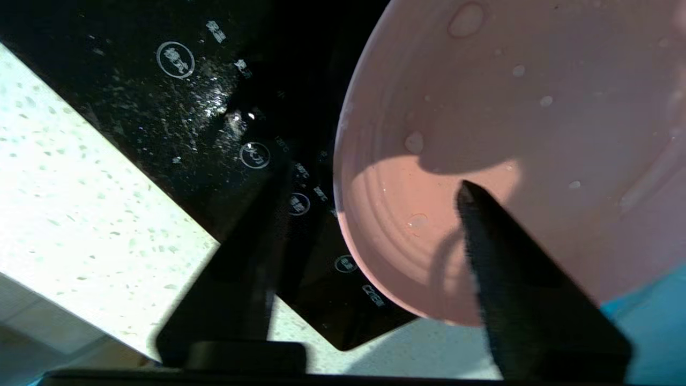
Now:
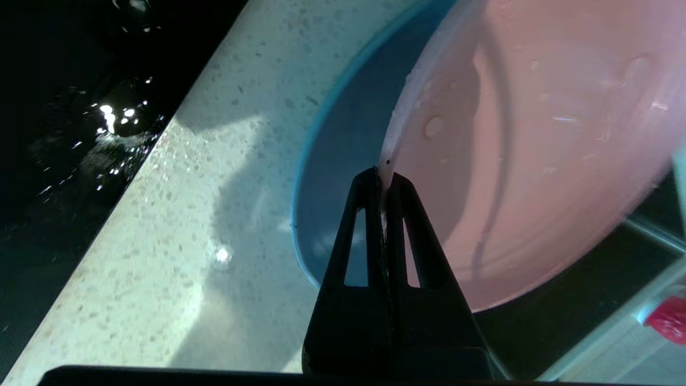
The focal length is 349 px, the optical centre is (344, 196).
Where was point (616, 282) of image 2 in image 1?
out of view
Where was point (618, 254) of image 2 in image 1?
out of view
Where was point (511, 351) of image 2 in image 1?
out of view
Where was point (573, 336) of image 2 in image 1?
out of view
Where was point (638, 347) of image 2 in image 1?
out of view
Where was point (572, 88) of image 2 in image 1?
out of view
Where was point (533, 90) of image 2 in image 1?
out of view
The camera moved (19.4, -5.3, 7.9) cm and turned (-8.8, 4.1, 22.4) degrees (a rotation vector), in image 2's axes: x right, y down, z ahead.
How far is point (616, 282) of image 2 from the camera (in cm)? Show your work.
Match in image 1: out of view, so can't triangulate
Estimated depth ≈ 66.1 cm
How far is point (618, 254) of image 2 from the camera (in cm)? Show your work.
Match in image 1: out of view, so can't triangulate
Estimated depth ≈ 67.4 cm
